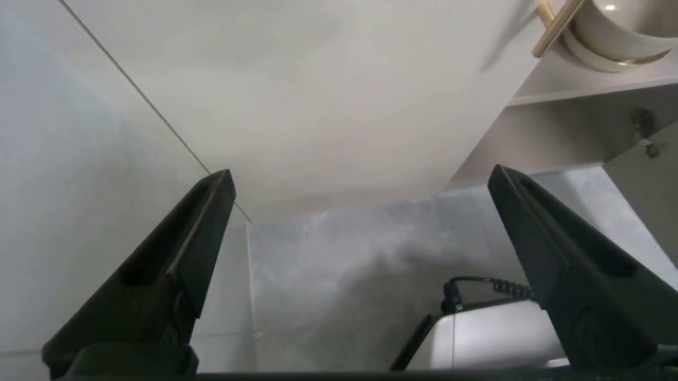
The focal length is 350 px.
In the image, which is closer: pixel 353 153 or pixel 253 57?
pixel 253 57

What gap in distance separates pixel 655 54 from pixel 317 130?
47.8 cm

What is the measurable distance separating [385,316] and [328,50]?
63.3 centimetres

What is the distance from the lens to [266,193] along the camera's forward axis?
1.871 feet

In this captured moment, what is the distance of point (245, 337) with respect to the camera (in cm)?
67.9

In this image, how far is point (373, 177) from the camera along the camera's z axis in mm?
584

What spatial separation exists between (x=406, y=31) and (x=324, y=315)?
637 millimetres

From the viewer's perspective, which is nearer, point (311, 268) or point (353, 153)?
point (353, 153)

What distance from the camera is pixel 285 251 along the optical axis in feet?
2.659

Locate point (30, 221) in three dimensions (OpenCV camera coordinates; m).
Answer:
(-0.182, 0.015, 0.204)

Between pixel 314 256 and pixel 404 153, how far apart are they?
1.267 ft

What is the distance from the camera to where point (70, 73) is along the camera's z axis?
25.3 centimetres

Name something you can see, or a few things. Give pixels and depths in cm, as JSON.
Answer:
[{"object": "brass handle", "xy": [557, 24], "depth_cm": 28.2}, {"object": "closed pale cabinet door", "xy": [350, 85], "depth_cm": 33.6}, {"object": "plate", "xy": [609, 61], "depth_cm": 47.9}, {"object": "cream bowl", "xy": [636, 21], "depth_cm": 53.0}, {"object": "open shelf", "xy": [593, 90], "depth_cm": 49.2}]

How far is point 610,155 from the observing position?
75.1 cm

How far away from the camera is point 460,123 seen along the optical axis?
45.7 centimetres

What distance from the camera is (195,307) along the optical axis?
0.095 meters

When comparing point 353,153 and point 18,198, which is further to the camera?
point 353,153

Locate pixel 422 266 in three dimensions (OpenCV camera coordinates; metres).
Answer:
(0.198, 0.163, 0.807)
